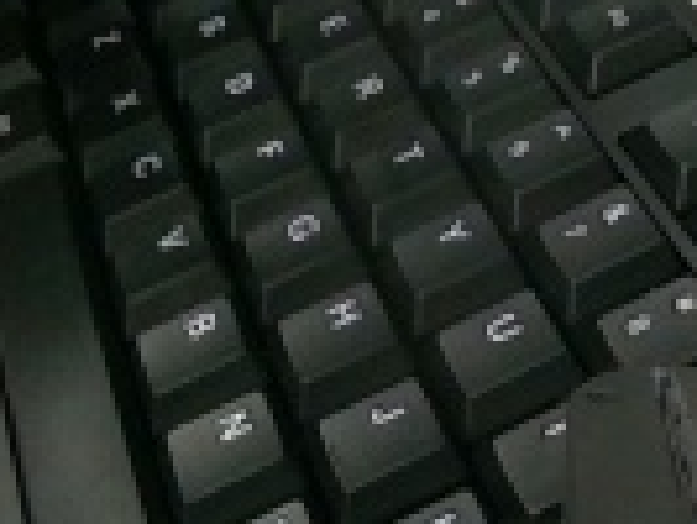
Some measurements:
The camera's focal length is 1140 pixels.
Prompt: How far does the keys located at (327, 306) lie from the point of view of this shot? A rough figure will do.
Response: 162 millimeters.

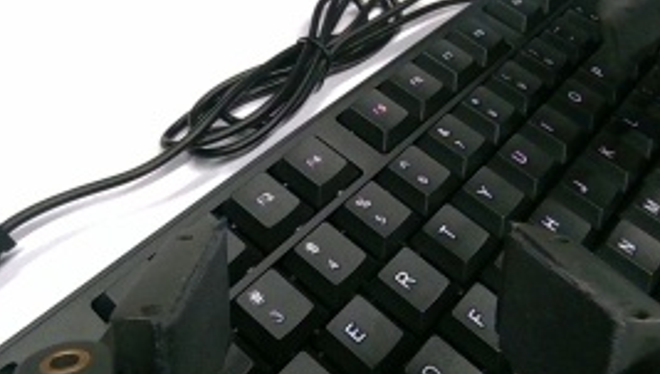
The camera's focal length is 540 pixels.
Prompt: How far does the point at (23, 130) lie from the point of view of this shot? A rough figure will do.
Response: 173 millimeters.

